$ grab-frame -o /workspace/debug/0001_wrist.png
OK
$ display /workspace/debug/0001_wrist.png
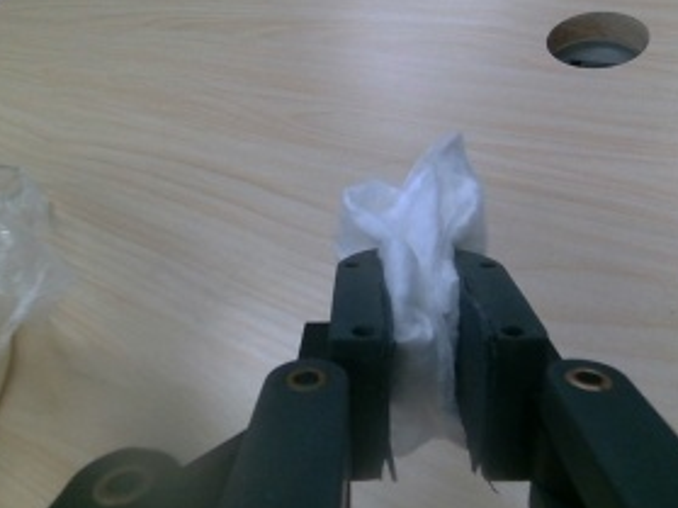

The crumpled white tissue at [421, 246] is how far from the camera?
The camera's distance to the crumpled white tissue at [421, 246] comes out to 10.7 cm.

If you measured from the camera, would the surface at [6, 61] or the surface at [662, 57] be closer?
Of the two, the surface at [6, 61] and the surface at [662, 57], the one nearest the camera is the surface at [662, 57].

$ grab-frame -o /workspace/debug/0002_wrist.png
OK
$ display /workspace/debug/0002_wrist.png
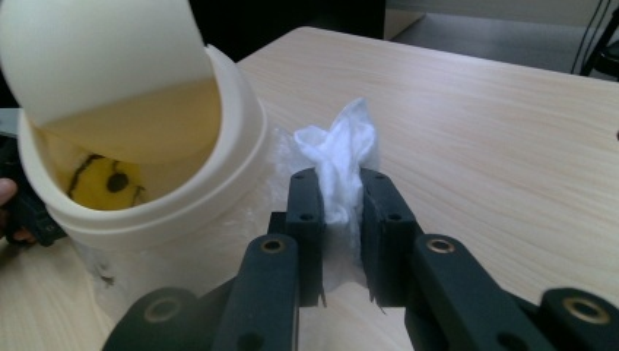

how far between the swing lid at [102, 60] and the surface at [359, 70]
The vector from the swing lid at [102, 60] to the surface at [359, 70] has a length of 38.6 cm.

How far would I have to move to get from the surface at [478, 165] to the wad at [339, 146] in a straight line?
The distance separating the surface at [478, 165] and the wad at [339, 146] is roughly 23.7 cm.

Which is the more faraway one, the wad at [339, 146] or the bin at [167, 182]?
As for the wad at [339, 146] and the bin at [167, 182], the farther away is the bin.

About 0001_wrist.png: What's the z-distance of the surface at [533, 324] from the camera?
The surface at [533, 324] sits 7.7 cm from the camera.

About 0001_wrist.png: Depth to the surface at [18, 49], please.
The distance from the camera to the surface at [18, 49] is 44.2 cm.

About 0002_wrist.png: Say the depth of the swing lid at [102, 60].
The distance between the lens and the swing lid at [102, 60] is 14.0 cm.

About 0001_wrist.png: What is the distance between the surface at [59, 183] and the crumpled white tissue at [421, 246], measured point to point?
Measured point to point, the surface at [59, 183] and the crumpled white tissue at [421, 246] are 27.8 cm apart.

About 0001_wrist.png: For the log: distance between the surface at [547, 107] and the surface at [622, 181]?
The distance from the surface at [547, 107] to the surface at [622, 181] is 5.7 cm.

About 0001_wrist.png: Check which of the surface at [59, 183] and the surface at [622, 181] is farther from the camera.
Ranking the surface at [59, 183] and the surface at [622, 181] by depth, the farther comes out as the surface at [59, 183].

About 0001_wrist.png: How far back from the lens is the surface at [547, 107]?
Measured from the camera, the surface at [547, 107] is 25.1 cm away.

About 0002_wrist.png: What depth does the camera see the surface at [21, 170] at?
The depth at the surface at [21, 170] is 28.2 cm.

